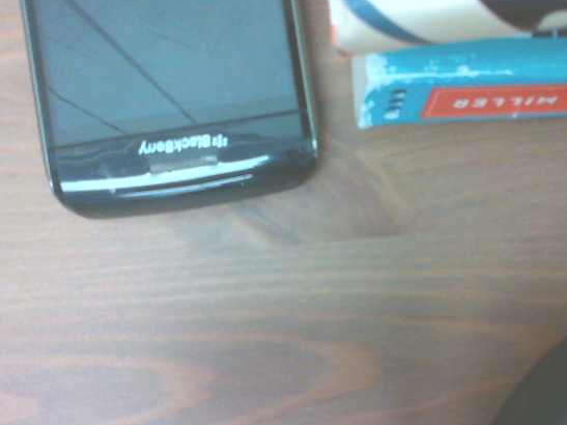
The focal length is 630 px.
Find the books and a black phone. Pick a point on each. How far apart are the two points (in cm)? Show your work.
Books: at (498, 68), depth ≈ 12.1 cm
Black phone: at (167, 79), depth ≈ 13.6 cm
Gap in the image plane ≈ 6.7 cm
Depth gap = 13.6 - 12.1 = 1.5 cm
Straight-line distance = sqrt(gap in the image plane^2 + depth gap^2) = sqrt(6.7^2 + 1.5^2) = 6.9 cm
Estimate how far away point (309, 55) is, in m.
0.150
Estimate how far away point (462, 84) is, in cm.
12.4
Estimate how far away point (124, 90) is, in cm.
13.6
